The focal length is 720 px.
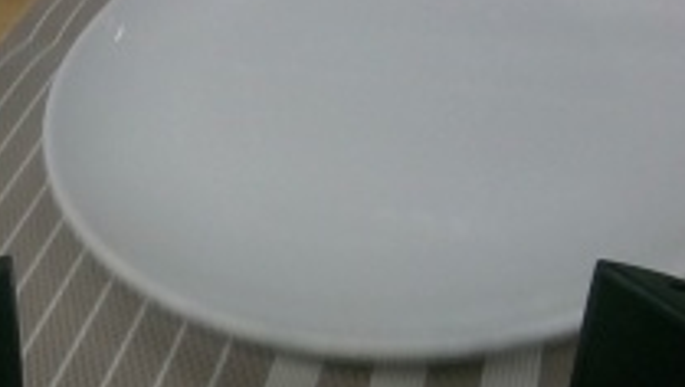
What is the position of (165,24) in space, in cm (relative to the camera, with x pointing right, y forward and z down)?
(-6.2, 24.8, -5.8)

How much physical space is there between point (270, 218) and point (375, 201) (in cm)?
2.8

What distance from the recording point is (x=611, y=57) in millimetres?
227

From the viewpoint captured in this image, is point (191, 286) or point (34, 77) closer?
point (191, 286)

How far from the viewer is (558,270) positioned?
0.169 m

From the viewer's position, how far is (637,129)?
0.670ft

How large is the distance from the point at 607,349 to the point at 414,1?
0.602ft

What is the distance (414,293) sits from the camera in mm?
169

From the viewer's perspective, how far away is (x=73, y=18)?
0.915 feet

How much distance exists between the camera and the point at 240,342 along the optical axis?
0.556 ft

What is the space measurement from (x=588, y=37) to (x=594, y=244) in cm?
8.4

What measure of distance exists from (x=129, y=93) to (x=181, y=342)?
0.093 metres

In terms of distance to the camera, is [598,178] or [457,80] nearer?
[598,178]

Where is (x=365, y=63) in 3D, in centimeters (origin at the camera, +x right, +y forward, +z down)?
(0.6, 23.6, -4.1)

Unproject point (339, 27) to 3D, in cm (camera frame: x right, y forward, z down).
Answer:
(-0.2, 25.1, -5.5)

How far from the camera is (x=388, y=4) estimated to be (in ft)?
0.844

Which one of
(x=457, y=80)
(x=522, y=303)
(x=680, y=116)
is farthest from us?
(x=457, y=80)

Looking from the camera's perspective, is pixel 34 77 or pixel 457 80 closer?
pixel 457 80

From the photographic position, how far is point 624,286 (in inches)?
3.63

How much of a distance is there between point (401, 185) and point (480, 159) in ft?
0.074

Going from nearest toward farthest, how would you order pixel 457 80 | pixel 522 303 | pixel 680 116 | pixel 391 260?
pixel 522 303, pixel 391 260, pixel 680 116, pixel 457 80

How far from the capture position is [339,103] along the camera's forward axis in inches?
8.84

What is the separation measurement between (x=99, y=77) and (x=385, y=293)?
0.395 ft
